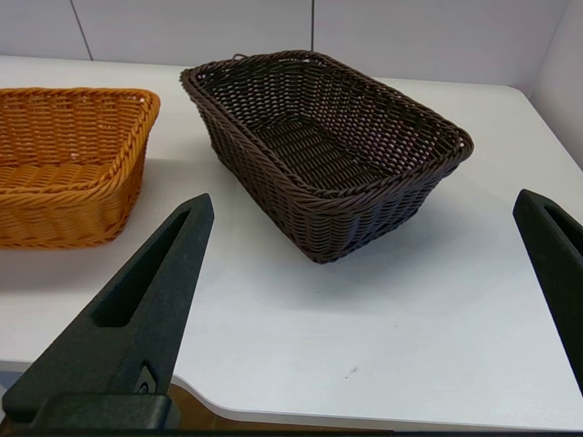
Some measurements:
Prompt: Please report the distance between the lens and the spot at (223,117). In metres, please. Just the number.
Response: 0.374

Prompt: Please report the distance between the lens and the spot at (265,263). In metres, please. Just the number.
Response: 0.356

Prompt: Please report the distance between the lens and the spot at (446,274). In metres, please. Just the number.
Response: 0.338

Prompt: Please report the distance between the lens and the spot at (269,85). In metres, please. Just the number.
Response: 0.508

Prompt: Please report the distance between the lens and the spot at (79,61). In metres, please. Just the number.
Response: 0.753

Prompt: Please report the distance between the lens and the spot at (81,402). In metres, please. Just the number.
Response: 0.064

